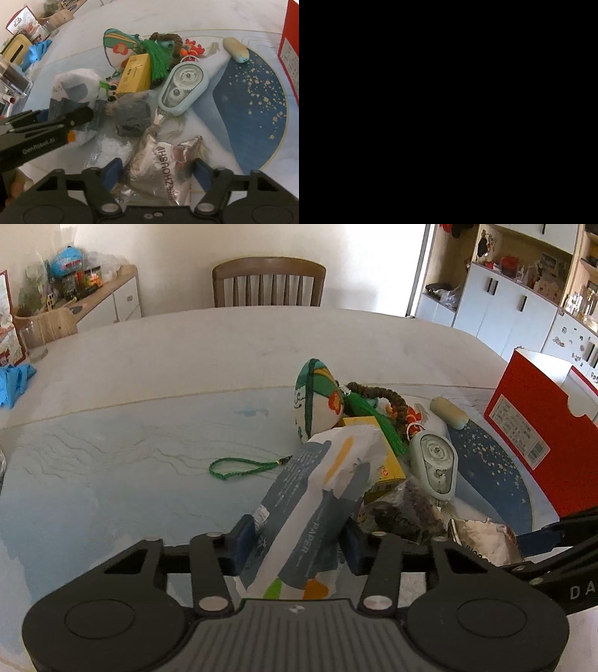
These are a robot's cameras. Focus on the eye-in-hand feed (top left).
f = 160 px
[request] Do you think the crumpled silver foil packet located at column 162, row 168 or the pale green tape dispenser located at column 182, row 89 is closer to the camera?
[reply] The crumpled silver foil packet
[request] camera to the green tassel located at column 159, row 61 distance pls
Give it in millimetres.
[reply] 220 mm
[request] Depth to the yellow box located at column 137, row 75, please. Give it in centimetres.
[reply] 20.5 cm
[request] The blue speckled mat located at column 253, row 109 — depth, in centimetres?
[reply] 17.2 cm
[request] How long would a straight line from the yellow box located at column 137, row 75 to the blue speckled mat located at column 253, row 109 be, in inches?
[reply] 6.0 in
